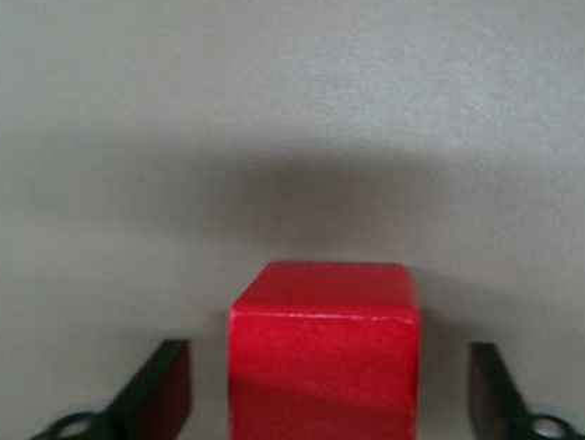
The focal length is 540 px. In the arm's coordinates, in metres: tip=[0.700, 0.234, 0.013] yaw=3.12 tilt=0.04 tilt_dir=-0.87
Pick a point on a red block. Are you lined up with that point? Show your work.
Red block: at (323, 366)
Spot straight below the gripper: (330, 359)
Offset right in the image: about 0.001 m
Offset up in the image: about 0.010 m
Image right, in the arm's axes = (cos(yaw), sin(yaw)) = (cos(3.12), sin(3.12)) = (-1.000, 0.022)
Image up, in the arm's axes = (-sin(yaw), cos(yaw)) = (-0.022, -1.000)
Move = offset right * image right + offset up * image up = 0.001 * (-1.000, 0.022) + 0.010 * (-0.022, -1.000) = (-0.001, -0.010) m
New position = tip + move = (0.700, 0.234) + (-0.001, -0.010) = (0.699, 0.224) m
Distance to move = sqrt((-0.001)^2 + (-0.010)^2) = 0.010 m
Lined up (within 0.02 m)? 0.010 < 0.02, so yes
